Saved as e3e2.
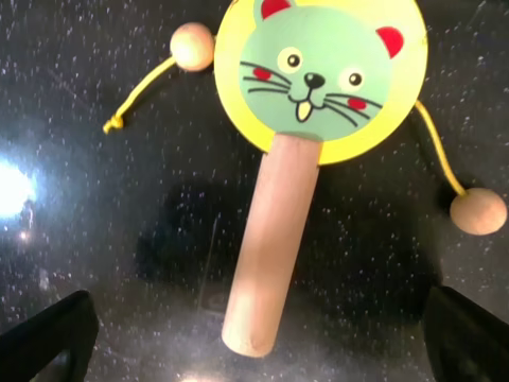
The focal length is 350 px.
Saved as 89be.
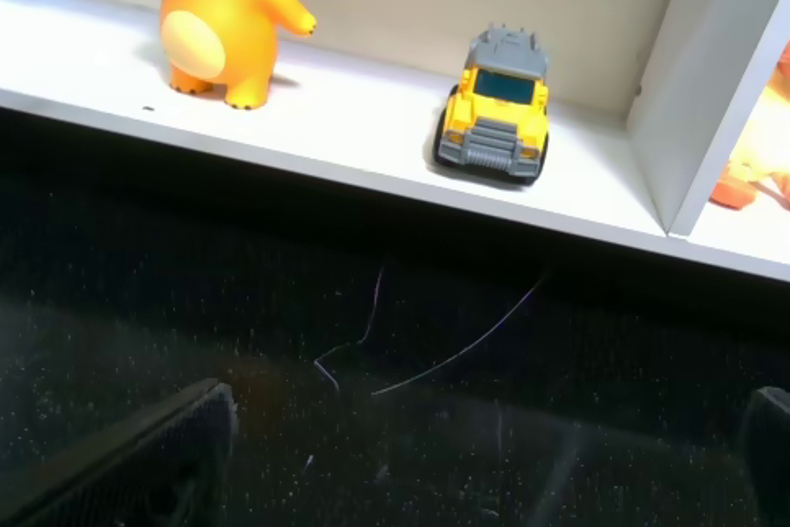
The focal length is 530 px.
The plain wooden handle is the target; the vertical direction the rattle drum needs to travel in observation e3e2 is down.
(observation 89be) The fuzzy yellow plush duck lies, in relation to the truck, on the right side of it in the image.
